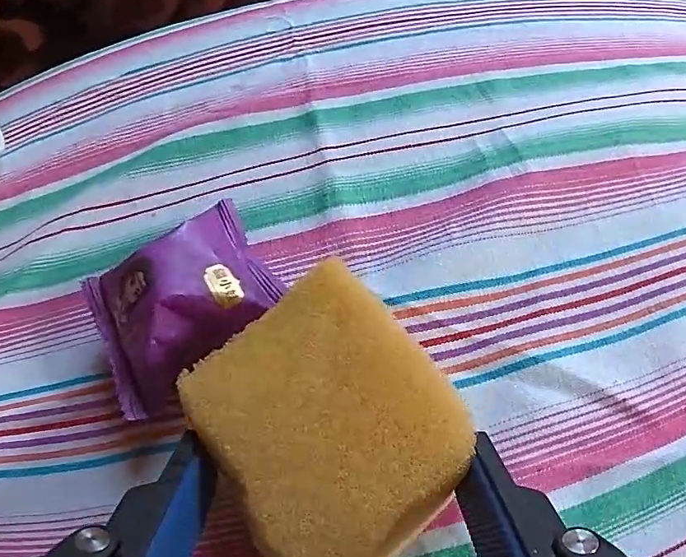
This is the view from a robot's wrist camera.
Q: What is the depth value of the surface at (x=23, y=0), in cm? Leave out the unit.
A: 35.4
Q: What is the depth value of the surface at (x=351, y=33), in cm? Leave out the unit.
A: 24.9
Q: What is the depth value of the surface at (x=504, y=410), in cm? Leave out the unit.
A: 14.2
Q: What is the depth value of the surface at (x=592, y=347), in cm? Leave out the unit.
A: 14.9
Q: What is the depth value of the surface at (x=282, y=349), in cm? Leave out the unit.
A: 11.6
Q: What is the depth value of the surface at (x=474, y=215), in cm? Leave out the unit.
A: 18.0
